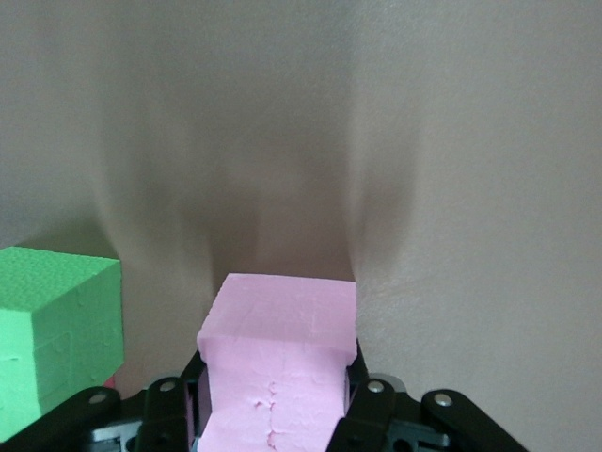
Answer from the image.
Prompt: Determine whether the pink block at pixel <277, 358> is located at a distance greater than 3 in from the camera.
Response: yes

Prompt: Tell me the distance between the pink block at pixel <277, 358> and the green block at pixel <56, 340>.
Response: 3.6 in

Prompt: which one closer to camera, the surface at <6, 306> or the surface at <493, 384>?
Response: the surface at <6, 306>

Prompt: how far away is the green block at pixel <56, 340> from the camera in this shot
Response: 5.8 in

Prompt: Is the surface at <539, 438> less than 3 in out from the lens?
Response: no

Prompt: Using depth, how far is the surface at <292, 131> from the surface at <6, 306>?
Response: 5.2 in

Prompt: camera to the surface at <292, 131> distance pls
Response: 6.5 in

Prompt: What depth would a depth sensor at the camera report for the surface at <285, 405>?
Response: 5.4 in

